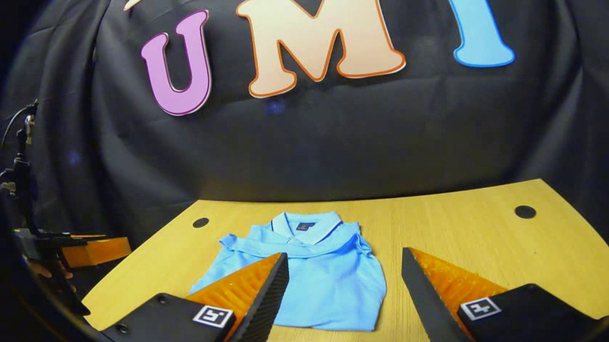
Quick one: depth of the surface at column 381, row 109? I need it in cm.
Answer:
45.8 cm
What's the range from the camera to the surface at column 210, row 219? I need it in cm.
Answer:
63.4 cm
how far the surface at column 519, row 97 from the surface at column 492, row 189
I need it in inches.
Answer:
10.9 in
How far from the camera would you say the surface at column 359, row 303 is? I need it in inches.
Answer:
11.2 in
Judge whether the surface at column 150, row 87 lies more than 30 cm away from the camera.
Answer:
Yes
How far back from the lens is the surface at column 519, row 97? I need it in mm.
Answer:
345 mm
